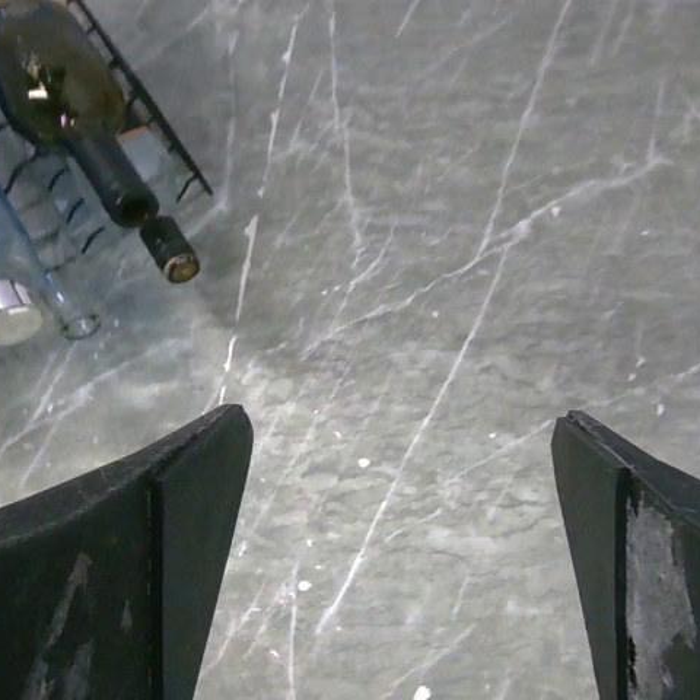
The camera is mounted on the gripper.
State whether the dark bottle at (47, 72) appears left or right of the gripper. Left.
What's the remaining forward stroke to the dark bottle at (47, 72) in m? A rough figure will do. ~0.31 metres.
